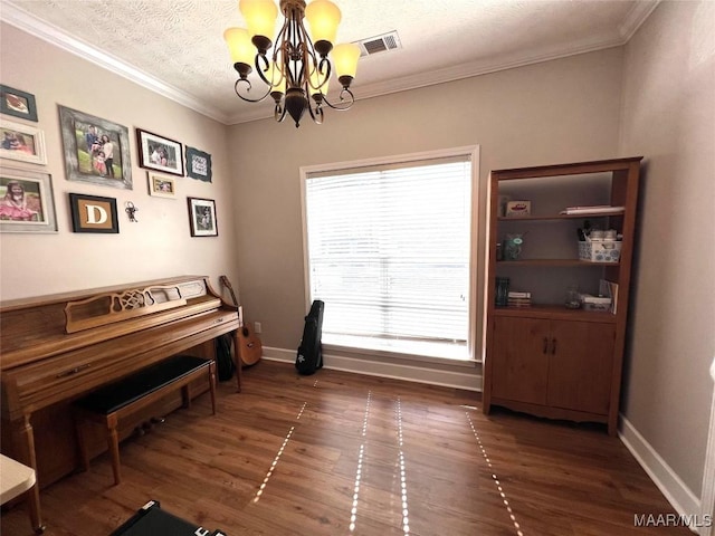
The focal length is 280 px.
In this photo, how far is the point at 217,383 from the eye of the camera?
8.66 feet

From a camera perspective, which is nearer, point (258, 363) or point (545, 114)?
point (545, 114)

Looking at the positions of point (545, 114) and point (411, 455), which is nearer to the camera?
point (411, 455)

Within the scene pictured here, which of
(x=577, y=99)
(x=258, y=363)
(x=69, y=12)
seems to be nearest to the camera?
(x=69, y=12)

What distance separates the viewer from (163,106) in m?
2.40

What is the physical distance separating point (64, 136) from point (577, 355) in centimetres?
361

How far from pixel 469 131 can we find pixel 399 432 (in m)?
2.34

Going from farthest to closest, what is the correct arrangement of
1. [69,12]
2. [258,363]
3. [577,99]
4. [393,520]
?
[258,363], [577,99], [69,12], [393,520]

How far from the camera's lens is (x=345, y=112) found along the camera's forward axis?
8.43ft

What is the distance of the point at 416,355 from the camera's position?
8.38ft

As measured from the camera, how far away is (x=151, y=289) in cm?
201

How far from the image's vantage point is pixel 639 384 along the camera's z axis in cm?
170

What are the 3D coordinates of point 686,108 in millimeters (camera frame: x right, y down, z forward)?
(1626, -787, 1389)

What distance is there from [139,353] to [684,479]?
9.52 feet

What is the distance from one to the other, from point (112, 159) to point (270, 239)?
1380 mm

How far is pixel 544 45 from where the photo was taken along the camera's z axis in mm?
1970

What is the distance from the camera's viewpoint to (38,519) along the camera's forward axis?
1273 millimetres

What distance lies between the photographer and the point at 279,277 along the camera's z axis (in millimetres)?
3029

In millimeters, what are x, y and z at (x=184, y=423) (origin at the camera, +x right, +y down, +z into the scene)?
(-1277, 1153, 2078)

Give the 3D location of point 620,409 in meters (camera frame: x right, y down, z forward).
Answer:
(1.76, 0.95, 1.88)

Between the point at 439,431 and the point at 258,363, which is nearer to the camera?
the point at 439,431

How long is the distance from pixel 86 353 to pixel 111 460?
0.66 meters

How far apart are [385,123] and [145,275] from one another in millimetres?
2376
